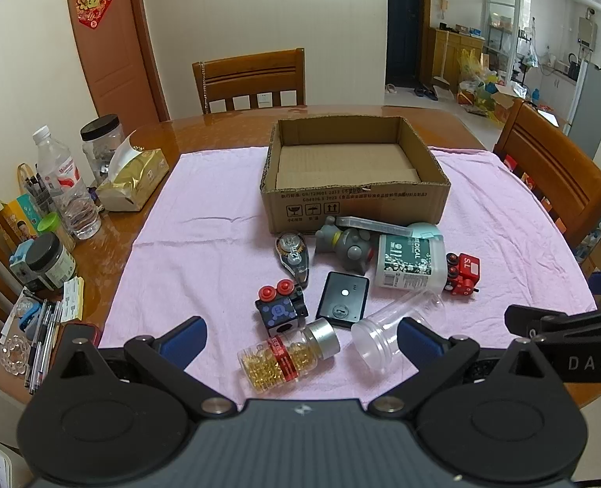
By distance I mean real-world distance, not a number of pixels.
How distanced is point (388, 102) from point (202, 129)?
268.0 cm

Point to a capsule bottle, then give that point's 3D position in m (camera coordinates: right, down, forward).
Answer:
(286,357), at (-0.013, 0.100, 0.243)

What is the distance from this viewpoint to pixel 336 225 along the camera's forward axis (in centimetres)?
36.8

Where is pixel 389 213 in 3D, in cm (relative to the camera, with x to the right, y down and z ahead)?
(11.8, -4.2, 37.7)

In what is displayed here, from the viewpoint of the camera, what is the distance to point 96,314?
0.325m

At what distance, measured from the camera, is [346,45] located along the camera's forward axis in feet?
5.772

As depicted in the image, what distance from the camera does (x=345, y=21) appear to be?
1617 mm

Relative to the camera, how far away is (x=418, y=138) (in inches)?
17.42

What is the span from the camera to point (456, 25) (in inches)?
103.12

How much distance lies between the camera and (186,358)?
0.112 metres

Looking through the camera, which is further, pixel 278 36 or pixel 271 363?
pixel 278 36

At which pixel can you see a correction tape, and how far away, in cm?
[292, 253], 36.6 cm

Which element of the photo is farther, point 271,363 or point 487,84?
point 487,84

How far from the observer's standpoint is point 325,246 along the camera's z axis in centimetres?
36.2

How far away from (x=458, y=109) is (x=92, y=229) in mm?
3498

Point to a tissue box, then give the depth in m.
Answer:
(133,178), 0.450 m

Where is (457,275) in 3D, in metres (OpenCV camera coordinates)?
(0.186, 0.036, 0.310)

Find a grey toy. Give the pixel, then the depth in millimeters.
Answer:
(346, 245), 340 millimeters

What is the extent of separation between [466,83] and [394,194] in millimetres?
3811

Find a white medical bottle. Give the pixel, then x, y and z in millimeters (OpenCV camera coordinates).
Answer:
(410, 261), at (123, 19, 310)

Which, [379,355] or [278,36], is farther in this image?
[278,36]

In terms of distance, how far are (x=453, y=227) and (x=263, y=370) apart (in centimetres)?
33.8

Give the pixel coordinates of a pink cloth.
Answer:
(211, 229)
